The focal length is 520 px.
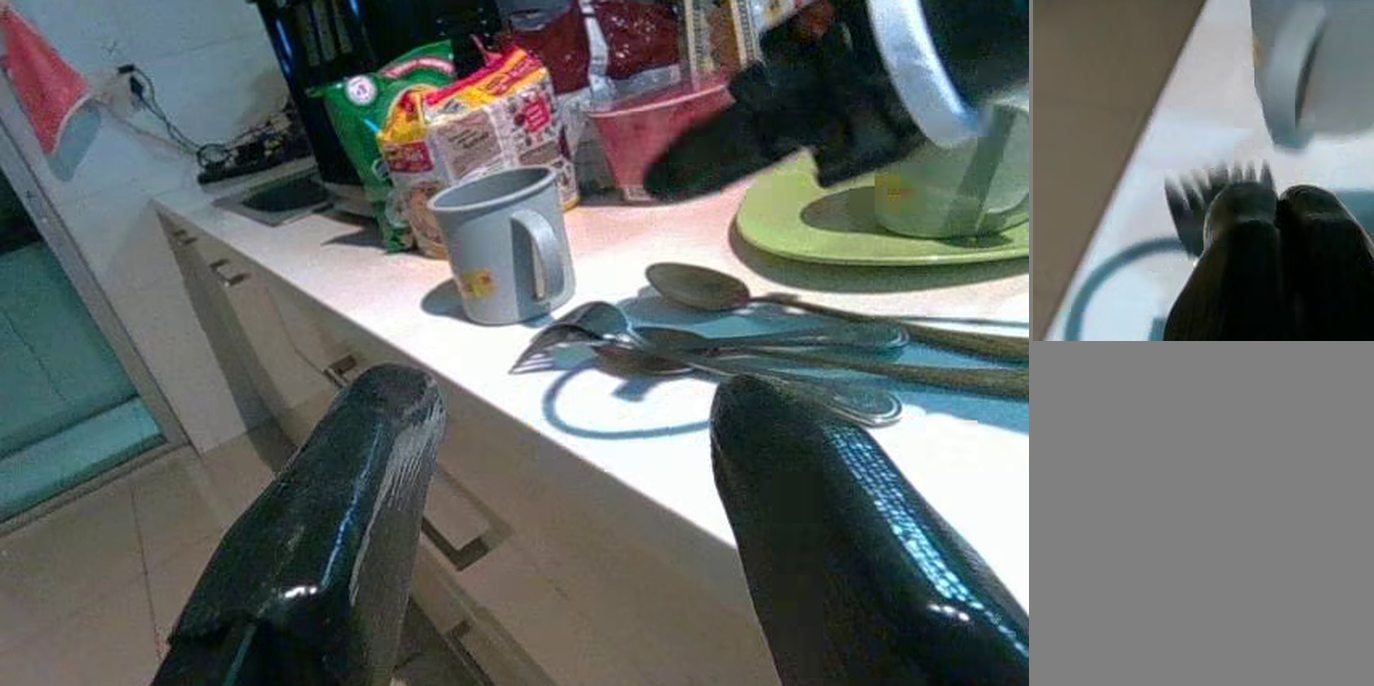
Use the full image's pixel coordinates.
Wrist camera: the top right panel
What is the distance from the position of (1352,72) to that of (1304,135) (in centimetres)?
4.0

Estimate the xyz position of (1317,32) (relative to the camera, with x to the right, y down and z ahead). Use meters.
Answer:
(0.039, -0.047, 0.174)

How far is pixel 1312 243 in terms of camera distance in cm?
7.5

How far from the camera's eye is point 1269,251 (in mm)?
74

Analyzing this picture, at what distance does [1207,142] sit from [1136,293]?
8.0 centimetres

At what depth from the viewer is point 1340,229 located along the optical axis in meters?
0.079

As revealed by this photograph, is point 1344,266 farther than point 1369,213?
No

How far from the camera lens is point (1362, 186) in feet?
0.705

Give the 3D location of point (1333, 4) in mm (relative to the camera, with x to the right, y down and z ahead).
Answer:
(43, -55, 169)

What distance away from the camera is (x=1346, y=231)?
0.079m

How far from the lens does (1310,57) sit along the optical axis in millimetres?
182

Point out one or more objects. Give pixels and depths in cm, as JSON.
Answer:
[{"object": "grey mug", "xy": [1344, 29], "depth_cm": 17.4}]

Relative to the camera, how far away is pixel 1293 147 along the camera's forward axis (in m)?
0.231

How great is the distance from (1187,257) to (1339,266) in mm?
138

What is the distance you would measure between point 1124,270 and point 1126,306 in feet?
0.051

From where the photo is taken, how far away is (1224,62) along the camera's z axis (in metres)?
0.281
